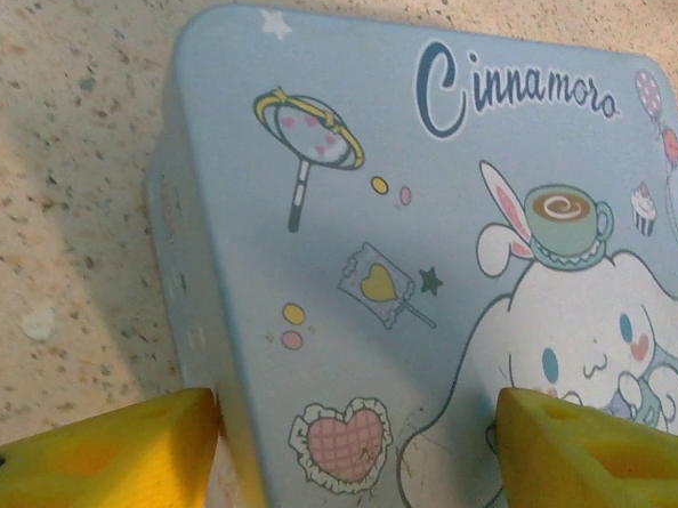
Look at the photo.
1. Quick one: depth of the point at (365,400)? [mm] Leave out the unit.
81
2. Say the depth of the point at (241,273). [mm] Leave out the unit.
75
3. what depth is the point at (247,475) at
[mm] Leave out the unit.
79
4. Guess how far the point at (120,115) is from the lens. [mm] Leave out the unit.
137
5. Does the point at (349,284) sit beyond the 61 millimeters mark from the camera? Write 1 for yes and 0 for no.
1
